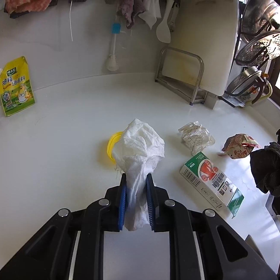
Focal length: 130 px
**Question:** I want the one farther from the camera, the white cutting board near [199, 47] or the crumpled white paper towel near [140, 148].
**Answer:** the white cutting board

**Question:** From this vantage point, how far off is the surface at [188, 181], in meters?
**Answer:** about 0.199 meters

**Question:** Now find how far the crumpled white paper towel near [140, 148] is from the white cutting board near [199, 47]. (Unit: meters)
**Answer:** about 0.410 meters

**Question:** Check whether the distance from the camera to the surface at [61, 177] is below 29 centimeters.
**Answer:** yes

